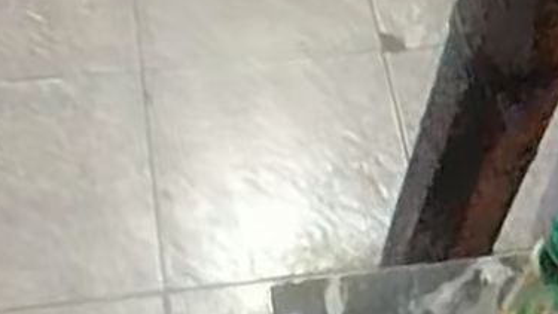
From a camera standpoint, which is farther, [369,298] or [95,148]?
[95,148]

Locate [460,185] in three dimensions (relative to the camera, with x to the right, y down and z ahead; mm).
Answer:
(212, 33, 1225)

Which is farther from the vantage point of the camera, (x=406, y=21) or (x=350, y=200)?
(x=406, y=21)

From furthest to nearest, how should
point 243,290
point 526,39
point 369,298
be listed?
point 243,290, point 526,39, point 369,298

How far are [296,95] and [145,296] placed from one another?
1.405 feet

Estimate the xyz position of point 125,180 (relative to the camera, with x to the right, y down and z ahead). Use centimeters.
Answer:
(-24.1, 3.8, 169.8)

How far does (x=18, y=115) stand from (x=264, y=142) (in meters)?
0.39

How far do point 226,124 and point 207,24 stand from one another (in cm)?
25.0

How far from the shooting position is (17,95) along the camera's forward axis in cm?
174.7

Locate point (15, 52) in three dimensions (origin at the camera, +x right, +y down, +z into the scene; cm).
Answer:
(-44.4, -17.5, 184.6)

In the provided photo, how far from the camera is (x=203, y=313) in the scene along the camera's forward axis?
1.55 meters

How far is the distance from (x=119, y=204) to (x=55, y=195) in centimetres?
9.9

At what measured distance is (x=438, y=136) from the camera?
3.927 ft

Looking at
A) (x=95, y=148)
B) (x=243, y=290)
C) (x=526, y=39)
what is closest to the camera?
(x=526, y=39)

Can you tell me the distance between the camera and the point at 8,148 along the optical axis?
5.634 ft

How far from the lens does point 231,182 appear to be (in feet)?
5.47

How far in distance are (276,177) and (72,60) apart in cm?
41.9

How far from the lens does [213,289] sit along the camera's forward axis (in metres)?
1.56

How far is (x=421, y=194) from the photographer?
1260 millimetres

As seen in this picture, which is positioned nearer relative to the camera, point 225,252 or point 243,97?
point 225,252

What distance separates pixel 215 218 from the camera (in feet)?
5.37

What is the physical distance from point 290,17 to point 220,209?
1.394ft

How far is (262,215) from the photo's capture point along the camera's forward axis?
5.370 ft
